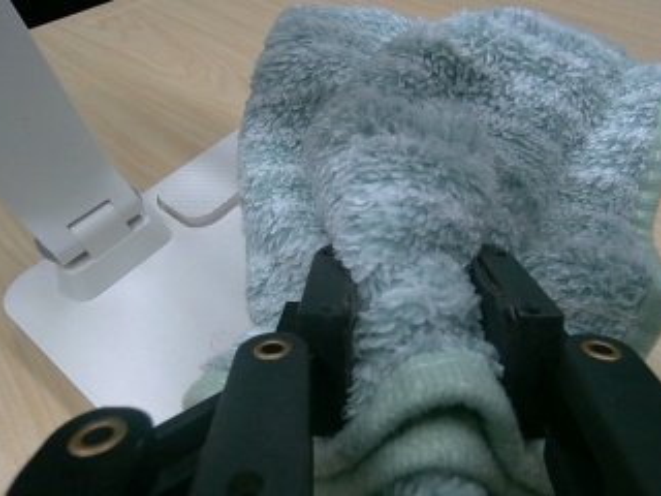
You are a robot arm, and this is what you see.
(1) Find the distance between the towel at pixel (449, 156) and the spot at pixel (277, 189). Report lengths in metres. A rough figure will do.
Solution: around 0.05 metres
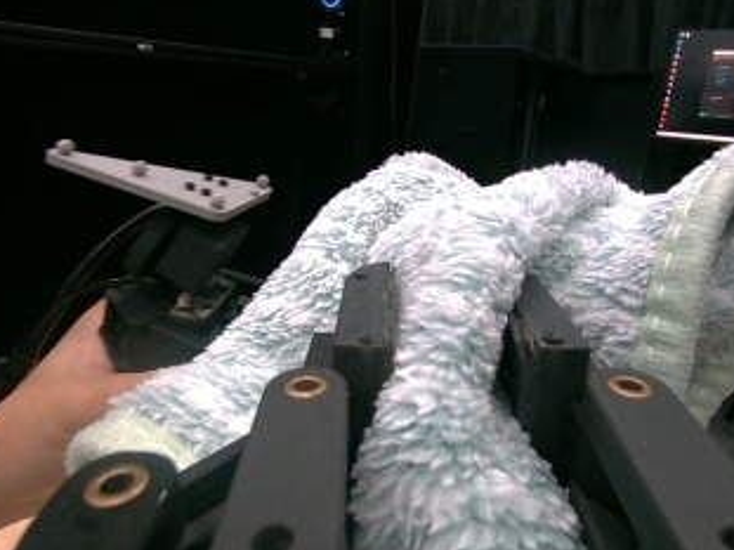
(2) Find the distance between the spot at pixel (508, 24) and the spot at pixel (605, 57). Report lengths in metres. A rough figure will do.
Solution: around 0.45 metres
